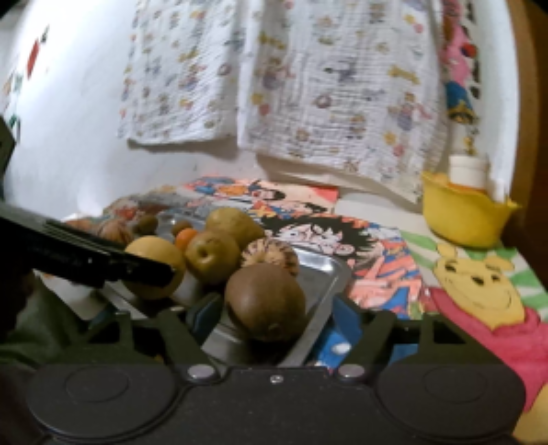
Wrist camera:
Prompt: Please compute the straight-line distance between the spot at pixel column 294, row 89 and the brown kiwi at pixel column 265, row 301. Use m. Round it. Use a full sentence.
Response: The 3D distance between the spot at pixel column 294, row 89 and the brown kiwi at pixel column 265, row 301 comes to 0.52 m.

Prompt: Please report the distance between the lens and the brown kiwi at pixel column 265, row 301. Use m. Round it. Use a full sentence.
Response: The camera is separated from the brown kiwi at pixel column 265, row 301 by 0.14 m.

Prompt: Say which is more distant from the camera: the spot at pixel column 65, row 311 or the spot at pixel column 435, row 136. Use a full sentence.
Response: For the spot at pixel column 65, row 311 versus the spot at pixel column 435, row 136, the deeper object is the spot at pixel column 435, row 136.

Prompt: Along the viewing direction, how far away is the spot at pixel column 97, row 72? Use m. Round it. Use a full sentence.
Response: The depth at the spot at pixel column 97, row 72 is 0.72 m.

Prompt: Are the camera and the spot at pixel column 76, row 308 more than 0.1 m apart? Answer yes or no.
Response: yes

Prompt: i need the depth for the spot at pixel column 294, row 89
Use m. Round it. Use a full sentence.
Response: Measured from the camera, the spot at pixel column 294, row 89 is 0.51 m away.

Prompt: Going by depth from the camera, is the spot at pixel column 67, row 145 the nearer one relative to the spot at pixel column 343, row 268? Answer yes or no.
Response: no

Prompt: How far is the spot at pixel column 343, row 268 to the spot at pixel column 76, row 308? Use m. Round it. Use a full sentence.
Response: The distance from the spot at pixel column 343, row 268 to the spot at pixel column 76, row 308 is 0.27 m.

